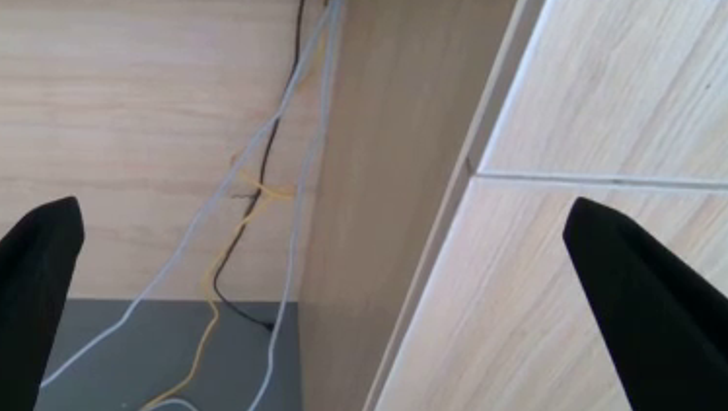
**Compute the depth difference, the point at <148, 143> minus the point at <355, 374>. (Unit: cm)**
approximately 26.8 cm

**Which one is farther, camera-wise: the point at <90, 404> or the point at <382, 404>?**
the point at <90, 404>

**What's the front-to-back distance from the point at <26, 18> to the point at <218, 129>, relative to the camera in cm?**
approximately 17.0 cm

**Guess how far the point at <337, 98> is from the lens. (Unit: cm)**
approximately 91.8 cm

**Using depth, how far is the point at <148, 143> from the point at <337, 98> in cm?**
approximately 33.8 cm

